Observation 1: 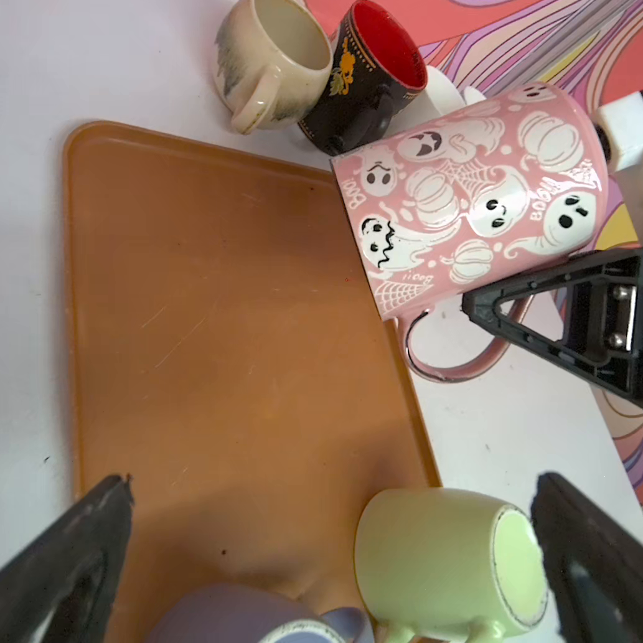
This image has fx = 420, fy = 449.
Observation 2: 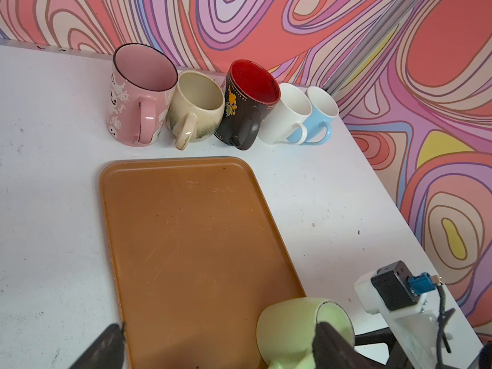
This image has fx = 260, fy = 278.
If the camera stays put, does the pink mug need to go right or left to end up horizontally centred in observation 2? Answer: right
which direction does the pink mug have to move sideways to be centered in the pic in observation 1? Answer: left
